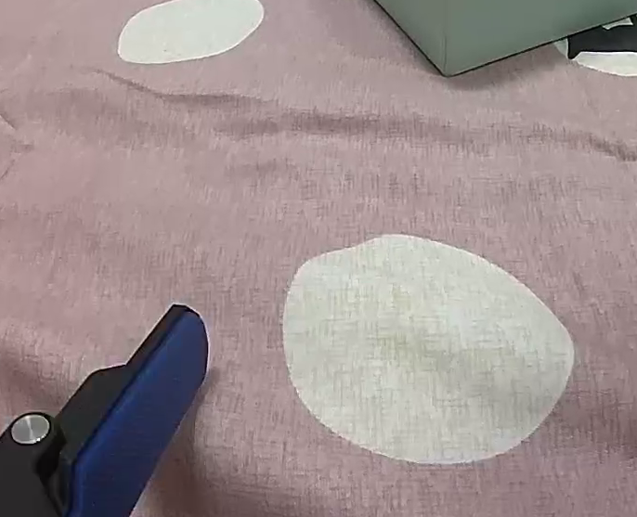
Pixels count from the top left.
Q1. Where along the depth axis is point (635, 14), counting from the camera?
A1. About 0.228 meters from the camera.

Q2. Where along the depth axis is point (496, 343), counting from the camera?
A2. About 0.130 meters from the camera.

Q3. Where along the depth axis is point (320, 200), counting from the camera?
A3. About 0.172 meters from the camera.

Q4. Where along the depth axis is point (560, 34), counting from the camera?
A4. About 0.221 meters from the camera.

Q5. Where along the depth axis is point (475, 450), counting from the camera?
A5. About 0.115 meters from the camera.

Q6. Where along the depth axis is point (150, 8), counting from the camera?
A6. About 0.258 meters from the camera.

